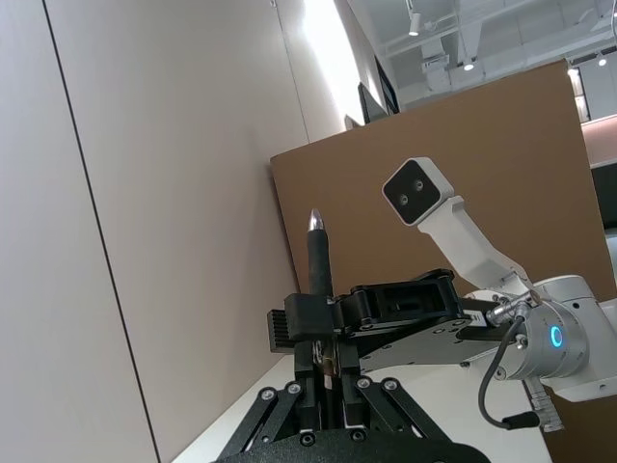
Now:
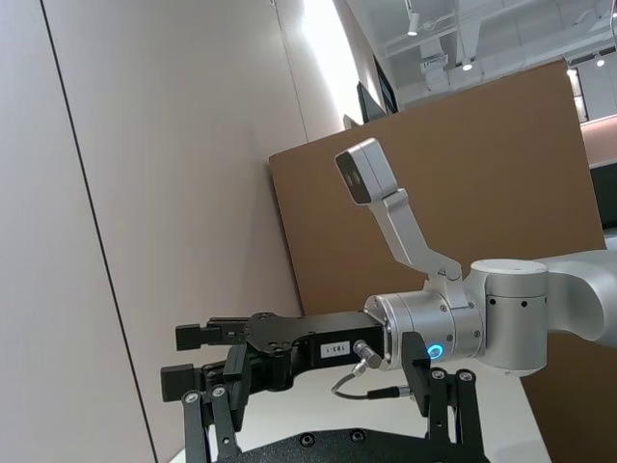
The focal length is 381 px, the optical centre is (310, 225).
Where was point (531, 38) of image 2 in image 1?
[532, 37]
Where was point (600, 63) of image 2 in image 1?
[601, 62]
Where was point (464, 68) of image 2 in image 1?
[465, 67]
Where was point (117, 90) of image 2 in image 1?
[119, 91]
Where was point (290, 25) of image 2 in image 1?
[291, 25]
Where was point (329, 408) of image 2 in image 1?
hidden
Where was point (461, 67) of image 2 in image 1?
[462, 66]
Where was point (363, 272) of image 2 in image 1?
[365, 272]
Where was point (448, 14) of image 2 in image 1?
[449, 14]
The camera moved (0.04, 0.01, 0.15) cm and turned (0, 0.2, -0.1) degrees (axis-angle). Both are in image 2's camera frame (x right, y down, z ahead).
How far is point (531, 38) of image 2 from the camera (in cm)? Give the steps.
Match in image 1: (532, 37)
Lens distortion: small
Without the rotation = (532, 37) rotated by (0, -0.2, 0.1) degrees = (531, 38)
Parallax in x = 531 - 531 = 0 px, too small to triangulate
Depth by eye ≈ 361.9 cm
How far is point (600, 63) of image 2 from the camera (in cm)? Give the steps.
Match in image 1: (601, 62)
Lens distortion: small
Without the rotation = (601, 62) rotated by (0, -0.2, 0.1) degrees = (599, 63)
Parallax in x = 599 - 600 = -1 px, too small to triangulate
Depth by eye ≈ 365.3 cm
